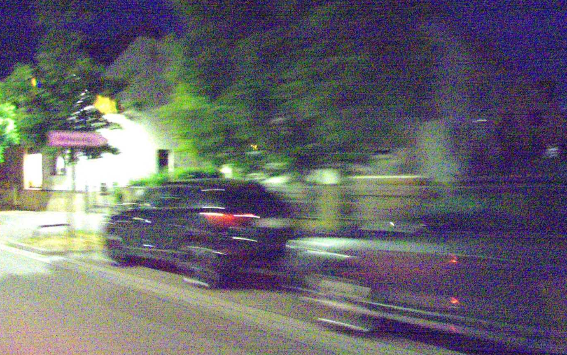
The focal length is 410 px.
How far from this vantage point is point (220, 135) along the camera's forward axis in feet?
32.8

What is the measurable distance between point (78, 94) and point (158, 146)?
12460mm

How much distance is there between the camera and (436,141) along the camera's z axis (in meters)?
14.4

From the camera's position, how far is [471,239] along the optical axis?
3.15 meters

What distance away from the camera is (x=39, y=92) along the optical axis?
9.79 m

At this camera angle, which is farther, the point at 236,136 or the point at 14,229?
the point at 14,229

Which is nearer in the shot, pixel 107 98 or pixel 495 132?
pixel 107 98

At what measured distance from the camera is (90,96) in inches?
459

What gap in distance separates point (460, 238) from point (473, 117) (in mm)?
16124

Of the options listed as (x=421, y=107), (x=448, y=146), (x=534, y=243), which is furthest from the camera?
(x=448, y=146)

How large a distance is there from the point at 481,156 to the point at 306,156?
10519 mm

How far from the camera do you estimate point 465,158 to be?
1683 cm

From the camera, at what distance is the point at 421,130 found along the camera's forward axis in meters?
13.5

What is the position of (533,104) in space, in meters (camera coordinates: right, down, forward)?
(21.56, -6.14, 35.40)

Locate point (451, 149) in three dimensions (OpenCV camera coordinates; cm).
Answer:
(631, -102, 1540)

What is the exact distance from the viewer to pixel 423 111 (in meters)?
11.6

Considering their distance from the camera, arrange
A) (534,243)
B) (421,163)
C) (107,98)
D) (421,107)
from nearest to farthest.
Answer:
(534,243)
(107,98)
(421,107)
(421,163)

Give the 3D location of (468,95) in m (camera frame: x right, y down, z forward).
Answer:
(7.70, -3.32, 17.06)

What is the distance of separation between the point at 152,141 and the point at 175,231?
1767 centimetres

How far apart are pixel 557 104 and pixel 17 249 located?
38760 millimetres

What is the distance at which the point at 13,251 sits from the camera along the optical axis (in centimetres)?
971

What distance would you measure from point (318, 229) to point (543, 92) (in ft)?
124

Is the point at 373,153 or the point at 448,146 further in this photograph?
the point at 448,146
